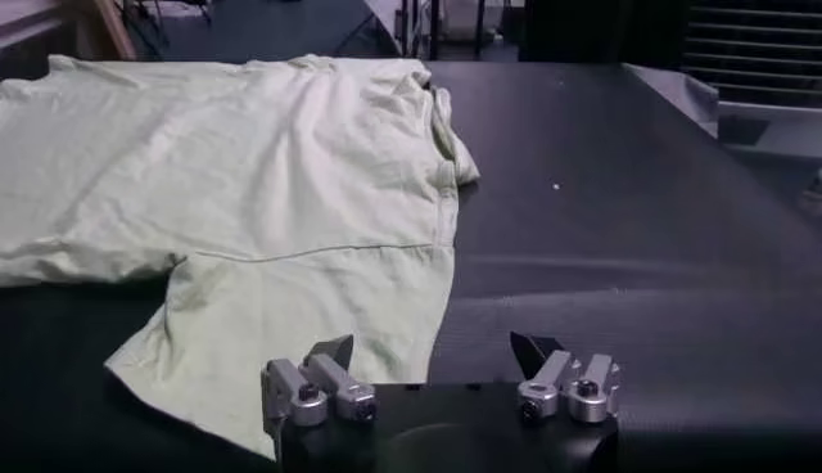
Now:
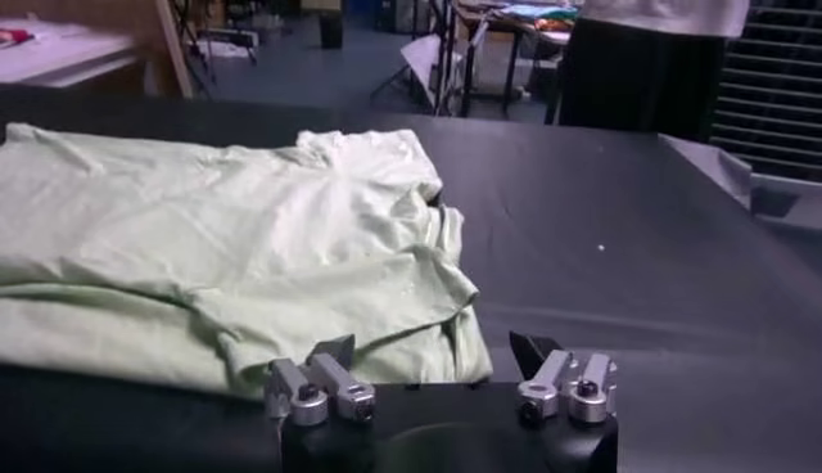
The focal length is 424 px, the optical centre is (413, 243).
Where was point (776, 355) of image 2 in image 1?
[734, 285]
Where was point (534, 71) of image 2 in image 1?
[506, 11]
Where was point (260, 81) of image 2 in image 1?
[217, 42]
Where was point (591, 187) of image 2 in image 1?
[550, 124]
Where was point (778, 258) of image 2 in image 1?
[741, 185]
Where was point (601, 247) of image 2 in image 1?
[557, 186]
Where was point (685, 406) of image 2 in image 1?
[639, 346]
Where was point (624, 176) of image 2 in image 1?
[586, 111]
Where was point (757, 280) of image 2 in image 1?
[718, 209]
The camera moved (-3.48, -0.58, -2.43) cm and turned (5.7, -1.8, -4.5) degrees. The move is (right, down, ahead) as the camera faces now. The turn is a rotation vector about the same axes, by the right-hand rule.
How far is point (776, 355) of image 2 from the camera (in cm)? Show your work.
Same point in image 1: (734, 285)
Lens distortion: small
Without the rotation = (734, 285) rotated by (-5.7, 1.8, 4.5) degrees = (755, 357)
Parallax in x = 755 - 776 = -21 px
Pixels from centre = 755 - 413 = 342 px
Depth = (focal length * move right - pixels from centre * move ahead) / parallax = (424 * (-3.48) - 342 * (-2.43)) / (-21) = (-1475.52 - (-831.06)) / (-21) = -644.46 / (-21) = 30.7 cm
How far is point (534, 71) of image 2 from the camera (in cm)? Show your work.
Same point in image 1: (506, 11)
Lens distortion: small
Without the rotation = (506, 11) rotated by (-5.7, 1.8, 4.5) degrees = (531, 70)
Parallax in x = 531 - 534 = -3 px, too small to triangulate
Depth: about 380.7 cm
